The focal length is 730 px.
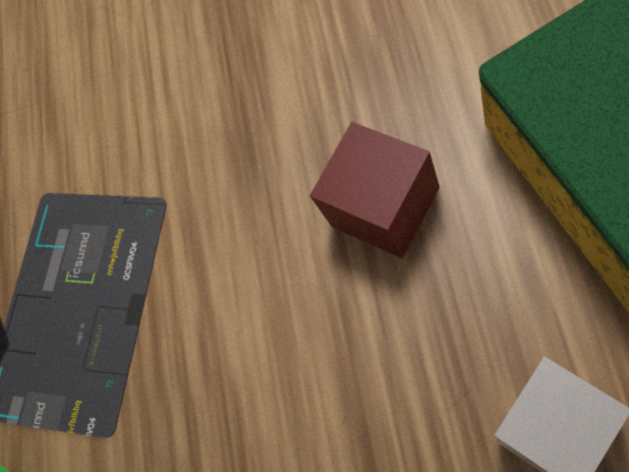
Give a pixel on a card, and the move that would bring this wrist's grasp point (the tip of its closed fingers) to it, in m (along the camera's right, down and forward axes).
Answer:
[76, 313], offset (-0.087, 0.016, 0.169)

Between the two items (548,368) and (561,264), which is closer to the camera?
(548,368)

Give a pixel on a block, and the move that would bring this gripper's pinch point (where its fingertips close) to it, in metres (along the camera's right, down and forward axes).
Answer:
[561,422], offset (0.061, 0.037, 0.091)

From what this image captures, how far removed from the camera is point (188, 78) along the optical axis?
0.942 feet

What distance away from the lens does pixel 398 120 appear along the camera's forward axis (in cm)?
25.6

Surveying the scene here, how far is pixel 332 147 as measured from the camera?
25.9 centimetres

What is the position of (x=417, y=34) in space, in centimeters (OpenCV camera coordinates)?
(3.7, -7.3, 26.6)

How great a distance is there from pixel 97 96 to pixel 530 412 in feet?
0.675

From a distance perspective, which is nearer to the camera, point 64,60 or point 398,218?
point 398,218

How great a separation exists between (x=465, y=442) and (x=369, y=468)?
0.030 metres

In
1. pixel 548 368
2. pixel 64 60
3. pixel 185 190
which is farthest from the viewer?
pixel 64 60

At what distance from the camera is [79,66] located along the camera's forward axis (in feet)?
0.998

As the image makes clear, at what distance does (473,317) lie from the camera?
0.225 meters

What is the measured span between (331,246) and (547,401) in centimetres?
8.9

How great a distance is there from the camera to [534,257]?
22.7 cm

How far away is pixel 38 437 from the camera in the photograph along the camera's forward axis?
25.2cm

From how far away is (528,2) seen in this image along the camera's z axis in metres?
0.258

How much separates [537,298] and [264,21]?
0.491ft

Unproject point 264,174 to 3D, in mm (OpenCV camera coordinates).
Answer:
(-18, -22, 263)
